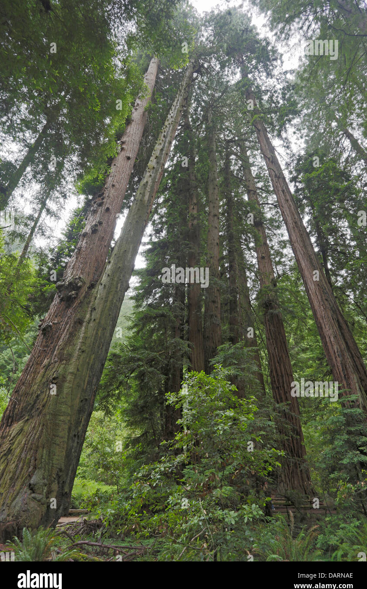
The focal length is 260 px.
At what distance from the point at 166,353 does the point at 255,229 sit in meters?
5.11

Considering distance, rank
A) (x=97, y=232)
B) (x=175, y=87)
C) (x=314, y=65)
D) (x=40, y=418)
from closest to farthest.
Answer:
1. (x=40, y=418)
2. (x=97, y=232)
3. (x=314, y=65)
4. (x=175, y=87)

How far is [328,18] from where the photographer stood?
662cm

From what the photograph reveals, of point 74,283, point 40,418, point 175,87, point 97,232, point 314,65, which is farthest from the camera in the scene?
point 175,87

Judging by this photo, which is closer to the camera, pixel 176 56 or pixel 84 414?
pixel 84 414

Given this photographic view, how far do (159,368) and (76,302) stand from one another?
3873 millimetres

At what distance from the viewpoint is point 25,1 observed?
3.07 metres

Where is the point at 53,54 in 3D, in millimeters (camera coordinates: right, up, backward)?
(-1819, 3347, -3706)

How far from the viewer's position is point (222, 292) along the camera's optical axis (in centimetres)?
870

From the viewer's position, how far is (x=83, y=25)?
369cm

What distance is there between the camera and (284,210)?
25.2 feet

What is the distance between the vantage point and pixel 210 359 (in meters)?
6.12

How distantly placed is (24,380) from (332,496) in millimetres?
4850

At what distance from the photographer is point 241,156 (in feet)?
39.0

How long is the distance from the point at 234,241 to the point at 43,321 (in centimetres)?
732

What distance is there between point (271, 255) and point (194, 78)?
24.9ft

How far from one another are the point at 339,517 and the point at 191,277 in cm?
599

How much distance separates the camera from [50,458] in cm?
249

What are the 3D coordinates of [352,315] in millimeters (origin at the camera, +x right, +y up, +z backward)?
(5896, -718, -9118)

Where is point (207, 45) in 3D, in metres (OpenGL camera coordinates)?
(1.05, 10.69, -11.33)

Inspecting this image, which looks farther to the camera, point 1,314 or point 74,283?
point 1,314

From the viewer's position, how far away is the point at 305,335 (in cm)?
1128

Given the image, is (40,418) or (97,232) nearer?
(40,418)
